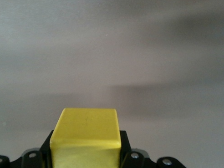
Between the surface at column 137, row 93 and the surface at column 105, row 124, the one that comes first in depth is the surface at column 105, row 124.
The depth of the yellow block at column 86, row 141 is 12 centimetres.
Measured from the camera, the farther of the surface at column 134, row 41 and the surface at column 215, row 127 is the surface at column 215, row 127.
In camera coordinates, the surface at column 63, row 12 has a depth of 22 centimetres.
A string stretched from the yellow block at column 86, row 141 to the surface at column 134, row 41 would measure 15 centimetres.
The estimated depth of the surface at column 30, row 122 from the camera is 28 centimetres.
The surface at column 25, row 104 appears at a camera distance of 27 centimetres.
